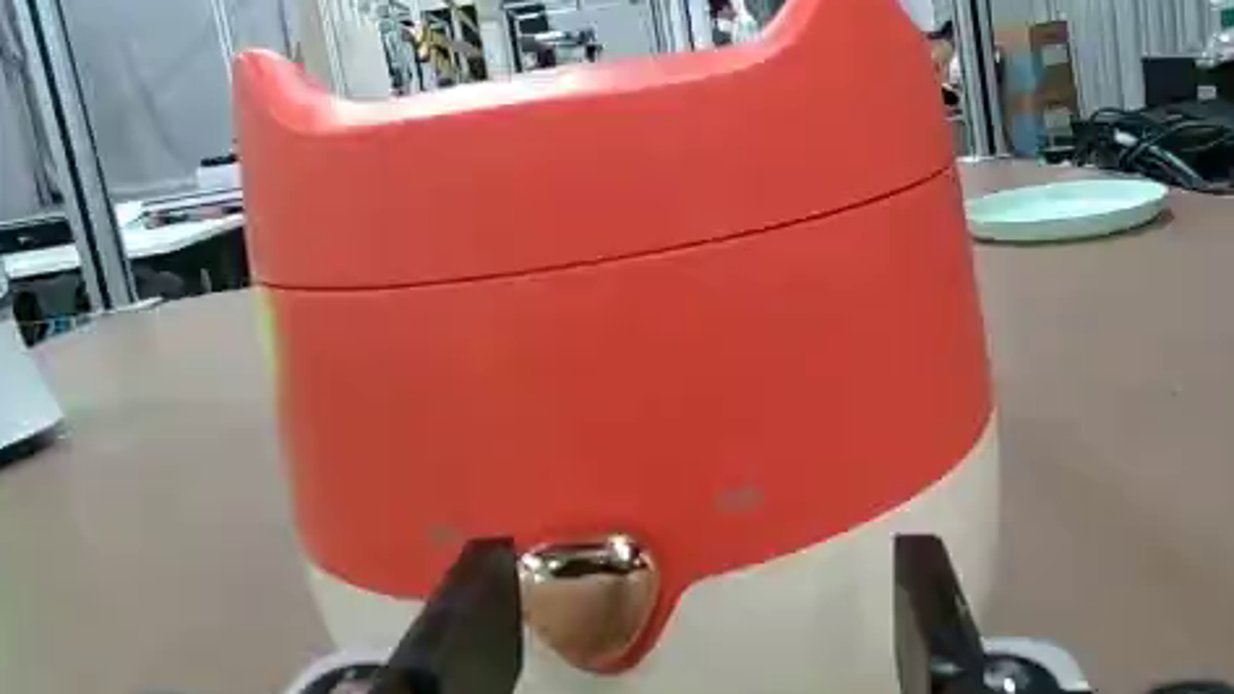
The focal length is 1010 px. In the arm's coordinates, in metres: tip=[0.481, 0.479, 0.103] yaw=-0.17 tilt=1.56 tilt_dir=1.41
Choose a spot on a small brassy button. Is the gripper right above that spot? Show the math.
Small brassy button: pixel (588, 596)
Going straight down, the gripper lands: below the image
Offset right in the image ≈ -0.026 m
Offset up in the image ≈ 0.020 m
Image right, in the arm's axes = (cos(yaw), sin(yaw)) = (cos(-0.17), sin(-0.17)) = (0.986, -0.169)
Image up, in the arm's axes = (-sin(yaw), cos(yaw)) = (0.169, 0.986)
Move = offset right * image right + offset up * image up = -0.026 * (0.986, -0.169) + 0.020 * (0.169, 0.986) = (-0.022, 0.024) m
Goal = tip + move = (0.481, 0.479) + (-0.022, 0.024) = (0.459, 0.503) m
Distance to move = sqrt((-0.022)^2 + 0.024^2) = 0.033 m
Lined up (within 0.02 m)? 0.033 >= 0.02, so no
